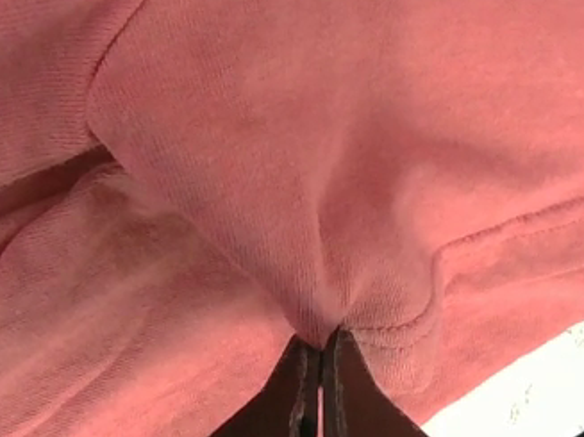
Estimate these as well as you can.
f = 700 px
[request] From the camera's point of view, is the point at column 517, row 434 more than 16 centimetres away? Yes or no?
[reply] yes
[request] Compared with the point at column 124, row 65, is the point at column 175, row 359 closer to the camera? Yes or no?
[reply] no
[request] quick q: the point at column 88, row 389 under 7 centimetres from the cam? Yes or no?
[reply] no
[request] Straight-line distance, the point at column 517, row 434 to the point at column 175, row 359? Tell me briefly.
[reply] roughly 15.9 centimetres
[request] Need depth of the point at column 463, row 81 from the camera. Tell me briefly.
[reply] About 14.5 centimetres.
[request] how far is it the point at column 140, row 197 to the point at column 463, row 81
Tell me briefly.
[reply] Estimated: 6.9 centimetres.
